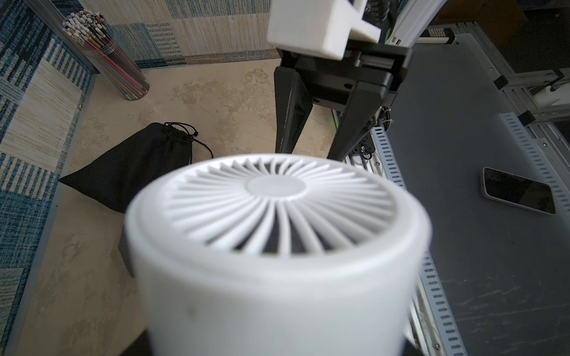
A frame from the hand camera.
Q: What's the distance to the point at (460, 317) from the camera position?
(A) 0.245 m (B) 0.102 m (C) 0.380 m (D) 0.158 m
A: (C) 0.380 m
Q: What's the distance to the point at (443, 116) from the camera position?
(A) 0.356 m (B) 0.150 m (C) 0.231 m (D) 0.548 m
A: (D) 0.548 m
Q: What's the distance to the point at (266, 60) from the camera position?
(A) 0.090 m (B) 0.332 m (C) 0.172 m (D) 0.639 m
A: (D) 0.639 m
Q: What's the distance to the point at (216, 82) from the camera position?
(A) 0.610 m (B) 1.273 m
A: (A) 0.610 m
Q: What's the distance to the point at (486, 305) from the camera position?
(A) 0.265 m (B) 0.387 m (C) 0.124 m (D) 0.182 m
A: (B) 0.387 m
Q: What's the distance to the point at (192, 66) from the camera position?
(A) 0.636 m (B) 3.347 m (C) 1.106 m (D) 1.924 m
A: (A) 0.636 m
